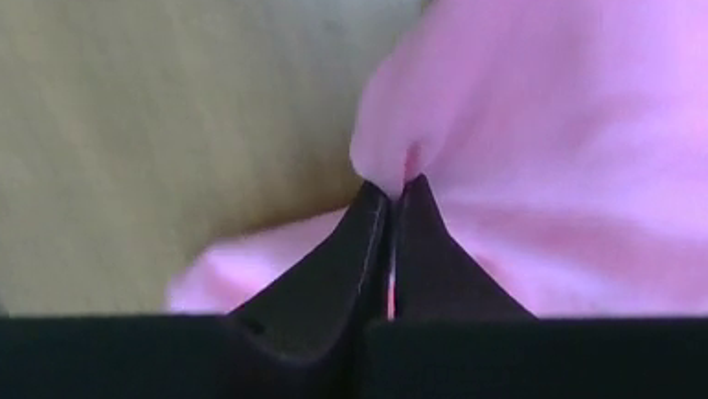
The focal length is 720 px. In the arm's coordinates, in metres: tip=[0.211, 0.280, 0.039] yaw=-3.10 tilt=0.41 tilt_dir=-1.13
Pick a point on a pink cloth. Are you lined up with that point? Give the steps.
Pink cloth: pixel (705, 79)
Spot straight below the gripper: (411, 145)
Error right in the picture: about 0.061 m
Error up in the picture: about 0.019 m
Picture right, in the arm's axes = (cos(yaw), sin(yaw)) = (cos(-3.10), sin(-3.10)) = (-0.999, -0.042)
Picture up, in the arm's axes = (-sin(yaw), cos(yaw)) = (0.042, -0.999)
Move = error right * picture right + error up * picture up = 0.061 * (-0.999, -0.042) + 0.019 * (0.042, -0.999) = (-0.060, -0.022) m
Target = tip + move = (0.211, 0.280) + (-0.060, -0.022) = (0.151, 0.258) m
Distance to move = sqrt((-0.060)^2 + (-0.022)^2) = 0.064 m
Lined up (within 0.02 m)? 0.064 >= 0.02, so no
